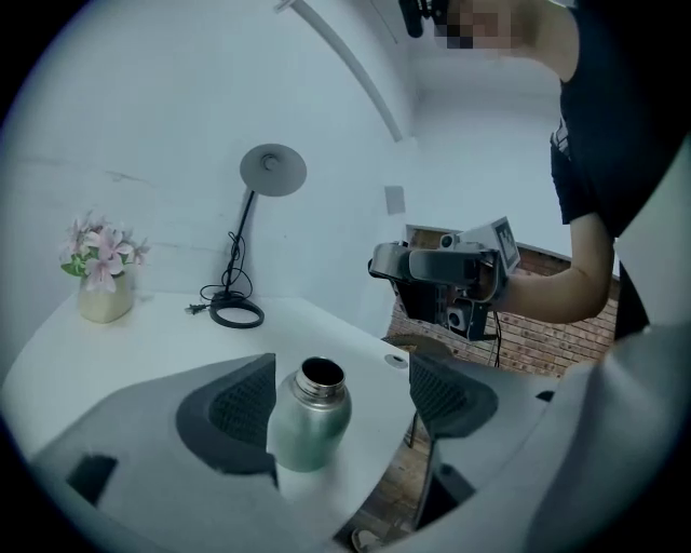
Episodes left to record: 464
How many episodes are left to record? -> 464 episodes
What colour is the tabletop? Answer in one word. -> White
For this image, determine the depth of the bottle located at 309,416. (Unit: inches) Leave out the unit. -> 3.8
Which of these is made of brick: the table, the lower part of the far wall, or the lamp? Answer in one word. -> Wall
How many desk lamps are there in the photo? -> There is one desk lamp.
